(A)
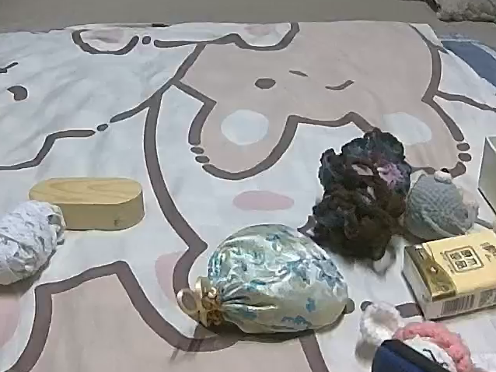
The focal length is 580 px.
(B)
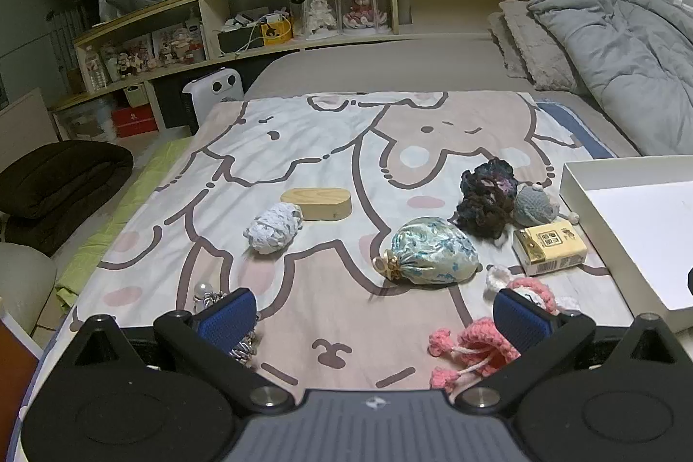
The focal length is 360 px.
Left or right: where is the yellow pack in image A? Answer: Right
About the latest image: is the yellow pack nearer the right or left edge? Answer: Right
